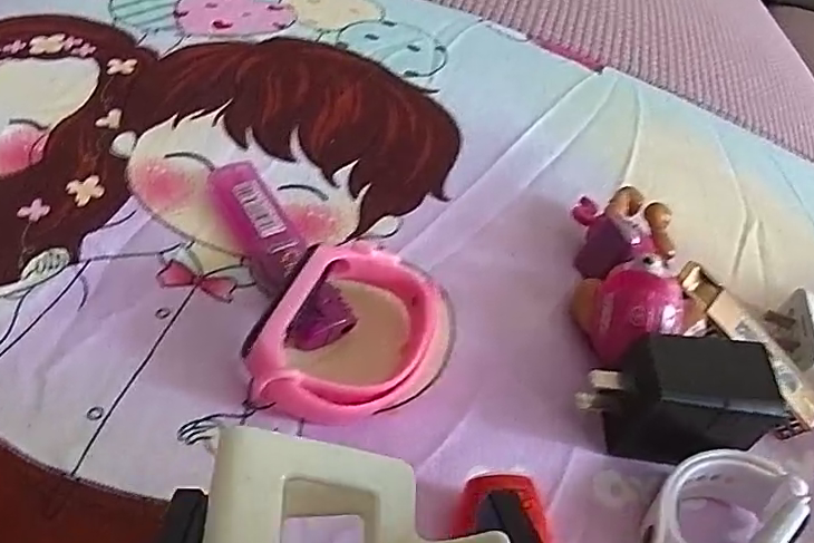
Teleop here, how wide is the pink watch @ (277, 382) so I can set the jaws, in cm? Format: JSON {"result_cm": 5.0}
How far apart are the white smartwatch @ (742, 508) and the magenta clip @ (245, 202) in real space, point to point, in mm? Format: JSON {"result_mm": 208}
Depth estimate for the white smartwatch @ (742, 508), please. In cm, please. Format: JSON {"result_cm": 20.4}
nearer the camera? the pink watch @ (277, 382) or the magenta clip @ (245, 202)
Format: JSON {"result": "pink watch"}
